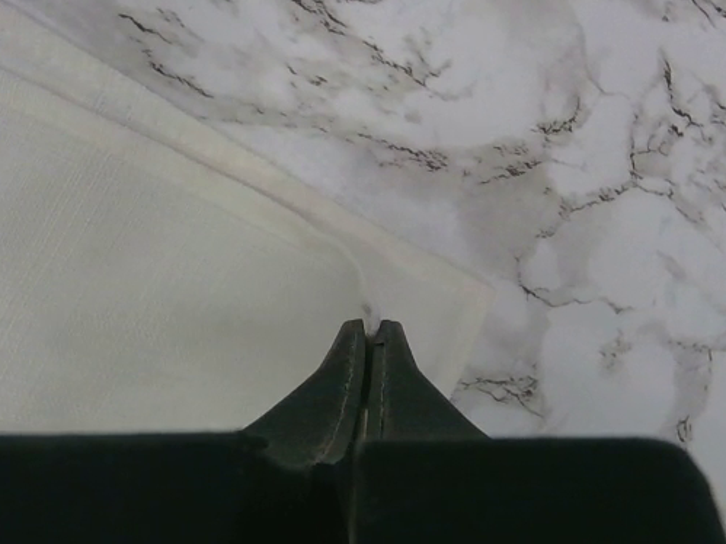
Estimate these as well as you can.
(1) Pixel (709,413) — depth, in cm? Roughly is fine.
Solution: 25 cm
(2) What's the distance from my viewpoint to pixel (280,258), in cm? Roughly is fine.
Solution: 18 cm
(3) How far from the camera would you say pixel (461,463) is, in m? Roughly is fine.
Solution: 0.03 m
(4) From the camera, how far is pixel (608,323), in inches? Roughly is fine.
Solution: 9 in
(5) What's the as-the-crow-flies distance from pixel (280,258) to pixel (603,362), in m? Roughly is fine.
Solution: 0.14 m
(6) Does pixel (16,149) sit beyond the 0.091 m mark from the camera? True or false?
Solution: true
